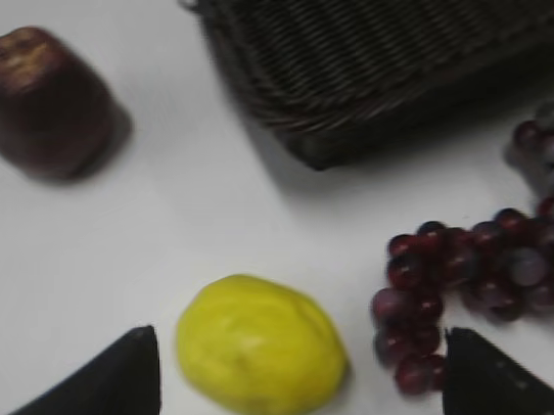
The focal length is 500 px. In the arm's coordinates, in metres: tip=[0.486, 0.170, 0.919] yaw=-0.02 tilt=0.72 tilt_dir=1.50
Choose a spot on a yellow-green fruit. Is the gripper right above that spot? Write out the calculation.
Yellow-green fruit: at (293, 367)
Going straight down, the gripper lands at: (285, 382)
Offset right in the picture ≈ 0.003 m
Offset up in the picture ≈ 0.006 m
Picture right, in the arm's axes = (cos(yaw), sin(yaw)) = (cos(-0.02), sin(-0.02)) = (1.000, -0.020)
Picture up, in the arm's axes = (-sin(yaw), cos(yaw)) = (0.020, 1.000)
Move = offset right × picture right + offset up × picture up = 0.003 × (1.000, -0.020) + 0.006 × (0.020, 1.000) = (0.003, 0.006) m
Target = tip + move = (0.486, 0.170) + (0.003, 0.006) = (0.489, 0.176) m
Distance to move = √(0.003² + 0.006²) = 0.007 m
Lined up (within 0.02 m)? 0.007 < 0.02, so yes
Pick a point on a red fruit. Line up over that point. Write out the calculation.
Red fruit: at (414, 375)
Going straight down, the gripper lands at: (285, 382)
Offset right in the picture ≈ 0.062 m
Offset up in the picture ≈ 0.006 m
Picture right, in the arm's axes = (cos(yaw), sin(yaw)) = (cos(-0.02), sin(-0.02)) = (1.000, -0.020)
Picture up, in the arm's axes = (-sin(yaw), cos(yaw)) = (0.020, 1.000)
Move = offset right × picture right + offset up × picture up = 0.062 × (1.000, -0.020) + 0.006 × (0.020, 1.000) = (0.062, 0.005) m
Target = tip + move = (0.486, 0.170) + (0.062, 0.005) = (0.548, 0.175) m
Distance to move = √(0.062² + 0.005²) = 0.062 m
Lined up before moving (within 0.02 m)? 0.062 ≥ 0.02, so no
